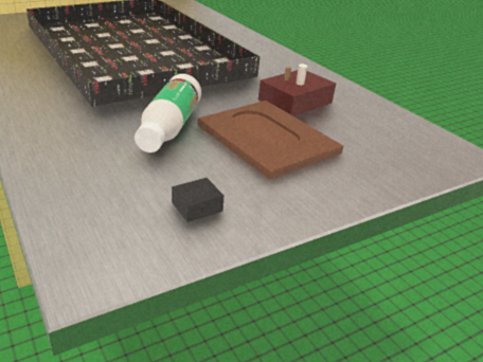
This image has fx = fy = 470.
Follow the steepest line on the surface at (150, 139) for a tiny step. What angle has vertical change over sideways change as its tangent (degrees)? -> 90 deg
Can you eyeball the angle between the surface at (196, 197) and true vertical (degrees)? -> 88 deg
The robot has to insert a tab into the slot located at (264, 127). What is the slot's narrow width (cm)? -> 5 centimetres
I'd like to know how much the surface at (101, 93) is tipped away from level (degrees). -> 90 deg
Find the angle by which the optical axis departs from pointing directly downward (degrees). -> 56 deg
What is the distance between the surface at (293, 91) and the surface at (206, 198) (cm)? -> 25 centimetres
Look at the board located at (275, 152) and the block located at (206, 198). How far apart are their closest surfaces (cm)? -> 7 centimetres
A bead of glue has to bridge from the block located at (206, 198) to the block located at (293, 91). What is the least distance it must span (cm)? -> 21 centimetres
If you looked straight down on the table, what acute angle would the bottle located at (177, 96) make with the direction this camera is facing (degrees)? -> 7 deg
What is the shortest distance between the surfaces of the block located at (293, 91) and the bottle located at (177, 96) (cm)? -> 9 centimetres
